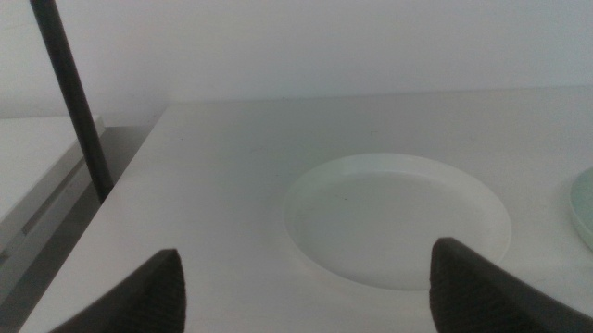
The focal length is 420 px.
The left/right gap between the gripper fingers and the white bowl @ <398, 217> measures 9 cm right.
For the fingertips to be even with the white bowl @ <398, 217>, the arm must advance 24 cm.
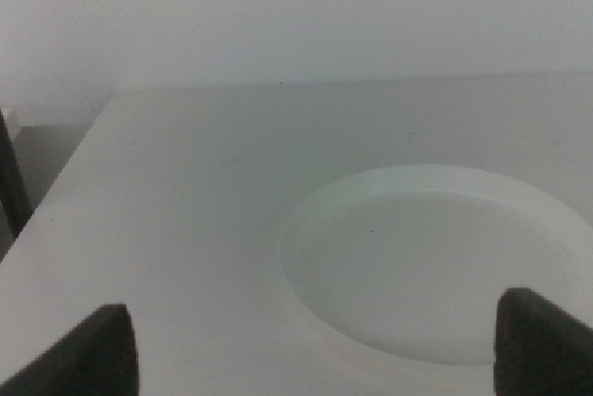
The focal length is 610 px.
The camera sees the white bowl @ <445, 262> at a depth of 38 cm.
